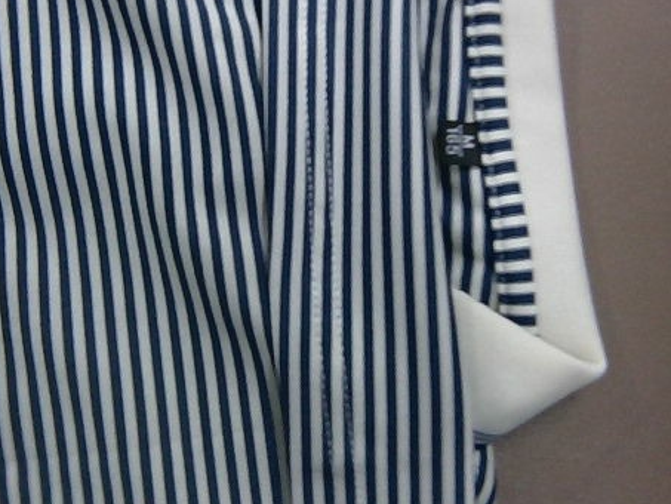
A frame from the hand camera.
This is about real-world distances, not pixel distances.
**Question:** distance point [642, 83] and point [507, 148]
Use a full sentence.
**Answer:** Point [507, 148] lies at a distance from point [642, 83] of about 5.3 cm.

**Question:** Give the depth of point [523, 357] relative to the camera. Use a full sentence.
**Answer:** From where the picture was taken, point [523, 357] is about 20.9 cm away.

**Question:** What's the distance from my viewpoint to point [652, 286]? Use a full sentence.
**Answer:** Measured from the camera, point [652, 286] is 22.4 cm away.

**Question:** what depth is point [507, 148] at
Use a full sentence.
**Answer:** Point [507, 148] sits 21.5 cm from the camera.

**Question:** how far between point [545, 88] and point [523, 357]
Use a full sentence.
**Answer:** The 3D distance between point [545, 88] and point [523, 357] comes to 8.4 cm.

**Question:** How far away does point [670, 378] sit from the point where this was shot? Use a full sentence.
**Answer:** The estimated depth of point [670, 378] from the camera is 22.4 cm.

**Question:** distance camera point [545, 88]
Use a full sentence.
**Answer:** The distance between the lens and point [545, 88] is 21.7 cm.

